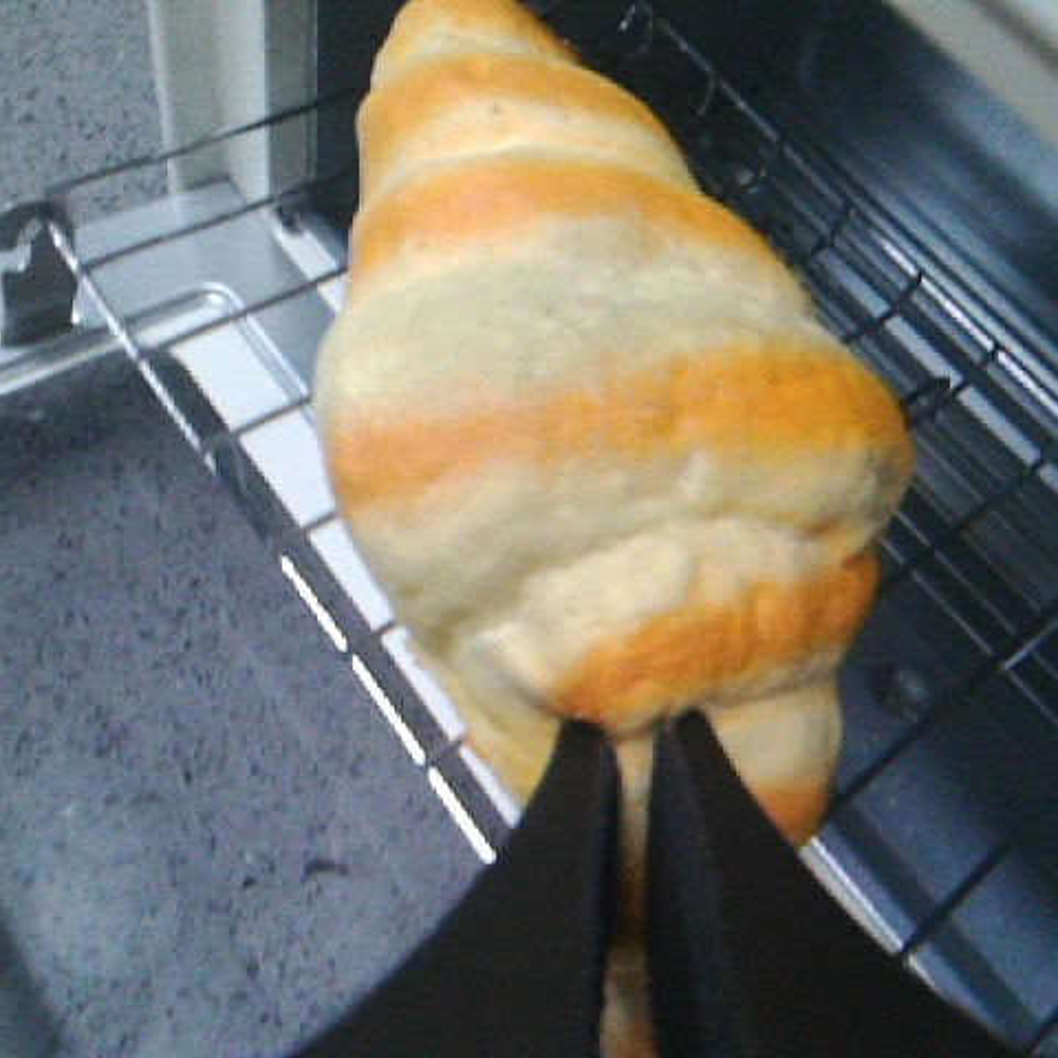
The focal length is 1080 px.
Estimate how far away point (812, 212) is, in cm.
32.7
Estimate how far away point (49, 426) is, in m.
0.271
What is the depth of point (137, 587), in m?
0.259
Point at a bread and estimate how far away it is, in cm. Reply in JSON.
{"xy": [618, 474], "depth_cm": 10.4}
